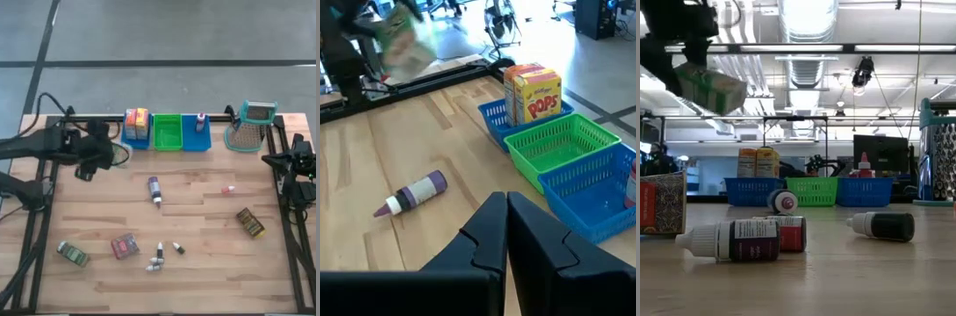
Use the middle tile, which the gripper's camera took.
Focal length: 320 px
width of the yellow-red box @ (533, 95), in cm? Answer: about 8.0 centimetres
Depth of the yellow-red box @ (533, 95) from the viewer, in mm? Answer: about 532 millimetres
